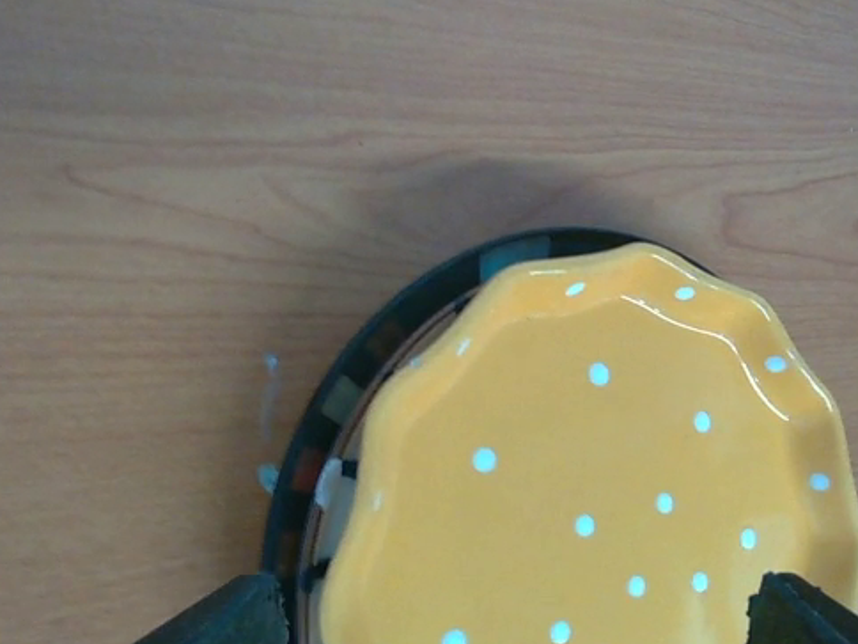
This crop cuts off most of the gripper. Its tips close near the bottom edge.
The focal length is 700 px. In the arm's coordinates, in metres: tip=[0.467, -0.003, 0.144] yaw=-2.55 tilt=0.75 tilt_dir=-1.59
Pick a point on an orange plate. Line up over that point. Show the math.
Orange plate: pixel (601, 524)
Spot straight below the gripper: (358, 556)
Gap right in the image ~ 0.081 m
Gap up in the image ~ 0.004 m
Image right, in the arm's axes = (cos(yaw), sin(yaw)) = (cos(-2.55), sin(-2.55)) = (-0.830, -0.558)
Image up, in the arm's axes = (-sin(yaw), cos(yaw)) = (0.558, -0.830)
Move = gap right * image right + gap up * image up = 0.081 * (-0.830, -0.558) + 0.004 * (0.558, -0.830) = (-0.065, -0.049) m
New position = tip + move = (0.467, -0.003) + (-0.065, -0.049) = (0.402, -0.052) m
Distance to move = sqrt((-0.065)**2 + (-0.049)**2) = 0.081 m
Lined up before moving (within 0.02 m)? 0.081 >= 0.02, so no
